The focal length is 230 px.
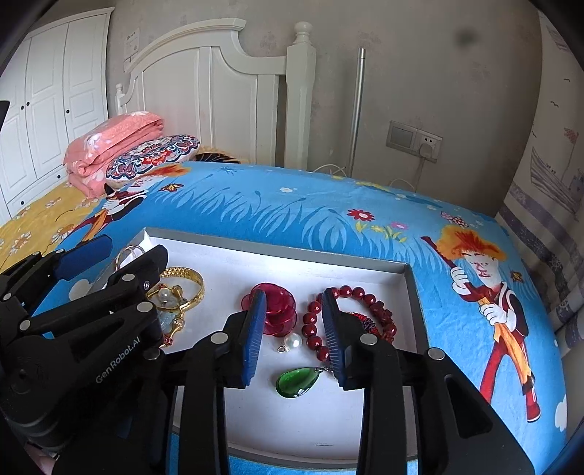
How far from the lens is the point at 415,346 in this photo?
14.5 centimetres

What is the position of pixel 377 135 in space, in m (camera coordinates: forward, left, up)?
(0.627, -0.268, 0.340)

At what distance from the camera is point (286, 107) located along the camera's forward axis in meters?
0.65

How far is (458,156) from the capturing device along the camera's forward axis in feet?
1.74

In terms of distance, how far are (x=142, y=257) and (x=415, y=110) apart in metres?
0.74

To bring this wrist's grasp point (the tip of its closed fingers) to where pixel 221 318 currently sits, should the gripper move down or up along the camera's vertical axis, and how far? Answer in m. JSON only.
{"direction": "down", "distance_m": 0.028}

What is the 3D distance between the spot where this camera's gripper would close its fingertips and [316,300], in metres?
0.07

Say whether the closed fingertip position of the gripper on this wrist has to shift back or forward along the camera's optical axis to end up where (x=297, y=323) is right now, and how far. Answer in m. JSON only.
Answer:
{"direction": "forward", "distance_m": 0.048}

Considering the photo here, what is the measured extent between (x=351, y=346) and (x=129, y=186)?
484 millimetres

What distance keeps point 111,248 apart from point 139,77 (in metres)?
1.37

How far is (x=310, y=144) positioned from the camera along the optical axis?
29.72 inches

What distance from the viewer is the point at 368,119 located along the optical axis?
61.3 cm

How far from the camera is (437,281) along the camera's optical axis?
0.22 m

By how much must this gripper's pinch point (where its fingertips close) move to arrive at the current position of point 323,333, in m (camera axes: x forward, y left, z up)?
(0.041, -0.023, -0.038)

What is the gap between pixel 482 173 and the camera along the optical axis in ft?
1.67

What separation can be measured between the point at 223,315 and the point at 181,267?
0.230 feet

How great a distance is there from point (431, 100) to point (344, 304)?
2.196 feet

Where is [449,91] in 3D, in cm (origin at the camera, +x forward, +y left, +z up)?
(43.3, -46.2, 44.5)

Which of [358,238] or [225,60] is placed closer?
[358,238]

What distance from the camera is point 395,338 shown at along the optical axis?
0.16m

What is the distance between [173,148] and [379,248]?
2.260 feet

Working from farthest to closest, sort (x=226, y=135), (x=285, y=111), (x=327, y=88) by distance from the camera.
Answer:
(x=226, y=135) → (x=285, y=111) → (x=327, y=88)

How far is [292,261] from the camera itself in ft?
0.70

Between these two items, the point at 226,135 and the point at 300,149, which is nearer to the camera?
the point at 300,149

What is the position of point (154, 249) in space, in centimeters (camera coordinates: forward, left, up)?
(12.7, 9.0, -0.5)

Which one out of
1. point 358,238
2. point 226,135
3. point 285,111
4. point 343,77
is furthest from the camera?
point 226,135
